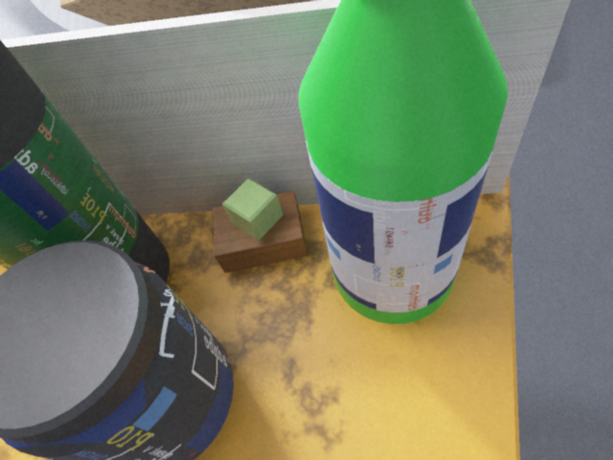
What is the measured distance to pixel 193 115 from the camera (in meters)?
0.210

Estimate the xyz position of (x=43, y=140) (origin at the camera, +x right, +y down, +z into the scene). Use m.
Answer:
(-0.094, -0.032, 0.161)

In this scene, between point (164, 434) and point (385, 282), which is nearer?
point (164, 434)

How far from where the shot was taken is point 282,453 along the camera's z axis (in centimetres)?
19.6

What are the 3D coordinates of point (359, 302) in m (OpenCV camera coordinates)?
(0.025, 0.034, 0.212)

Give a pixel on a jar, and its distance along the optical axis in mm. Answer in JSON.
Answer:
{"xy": [105, 360], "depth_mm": 129}

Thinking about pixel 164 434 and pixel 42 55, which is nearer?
pixel 164 434

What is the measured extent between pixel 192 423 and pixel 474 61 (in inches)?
6.18

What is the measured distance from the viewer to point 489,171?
0.237 m

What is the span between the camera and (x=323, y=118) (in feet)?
0.421

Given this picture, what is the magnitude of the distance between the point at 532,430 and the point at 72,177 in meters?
1.096

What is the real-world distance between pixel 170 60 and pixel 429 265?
134 mm

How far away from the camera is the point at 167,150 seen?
23.1cm

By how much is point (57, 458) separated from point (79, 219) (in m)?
0.089

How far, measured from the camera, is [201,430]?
0.599 ft

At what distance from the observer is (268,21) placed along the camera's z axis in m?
0.169

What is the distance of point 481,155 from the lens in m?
0.131

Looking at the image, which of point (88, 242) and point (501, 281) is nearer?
point (88, 242)
